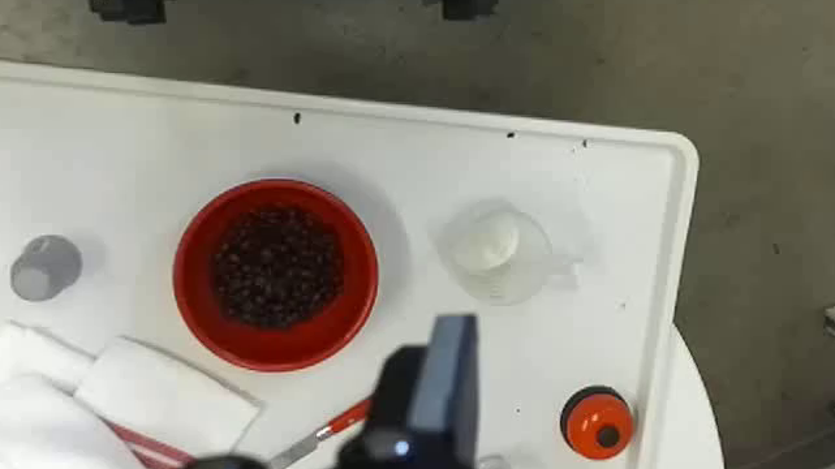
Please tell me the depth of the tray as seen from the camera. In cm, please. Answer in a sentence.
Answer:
The camera's distance to the tray comes out to 81.4 cm.
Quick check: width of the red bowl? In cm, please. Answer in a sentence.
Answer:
The estimated width of the red bowl is 16.7 cm.
